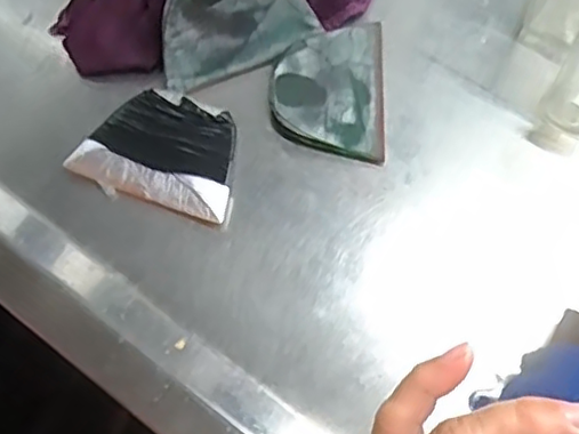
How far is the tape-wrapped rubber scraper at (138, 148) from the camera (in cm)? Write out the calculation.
Edges: (63, 161), (228, 209)
Actual size ≈ 8.8 cm
Size in the image = sqrt((228 - 63)^2 + (209 - 161)^2) = 172 px
Focal length ≈ 710 px
Distance = focal length * actual size / size in the image = 710 * 8.8 / 172 = 36.3 cm
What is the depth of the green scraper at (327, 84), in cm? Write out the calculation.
Edges: (372, 22), (371, 164)
Actual size ≈ 7.5 cm
Size in the image = sqrt((372 - 371)^2 + (164 - 22)^2) = 142 px
Distance = focal length * actual size / size in the image = 710 * 7.5 / 142 = 37.5 cm
